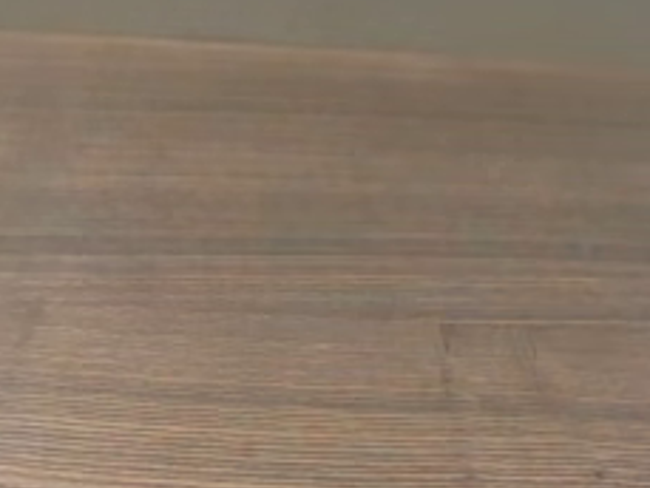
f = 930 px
- estimated depth of the spot at (x=163, y=407) (mm): 341
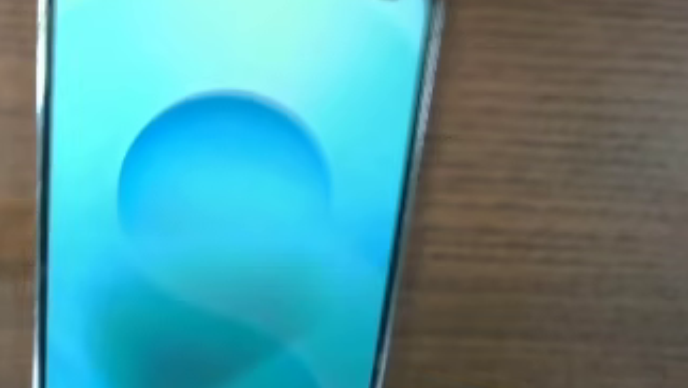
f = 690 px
- estimated depth of the spot at (x=444, y=207) (mm): 148
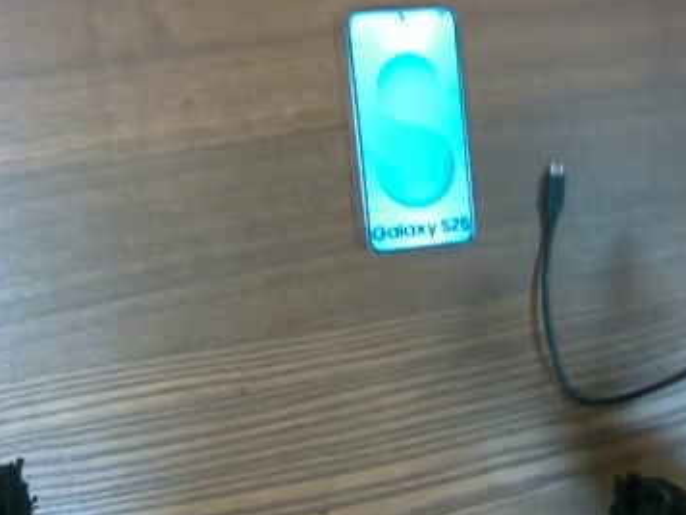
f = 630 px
- estimated depth of the spot at (x=114, y=197) (mm): 364
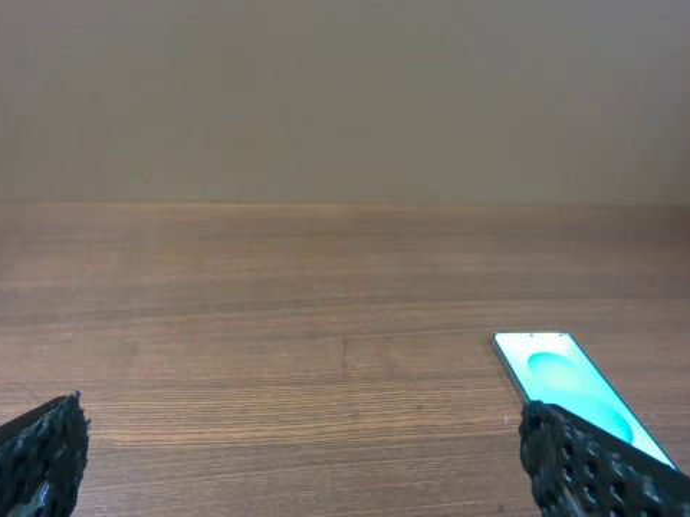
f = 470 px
- estimated depth of the spot at (x=141, y=43) (mm): 507
